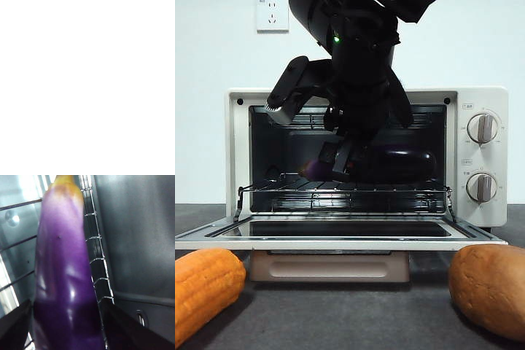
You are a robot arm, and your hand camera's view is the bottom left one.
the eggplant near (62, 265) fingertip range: 3.5 cm.
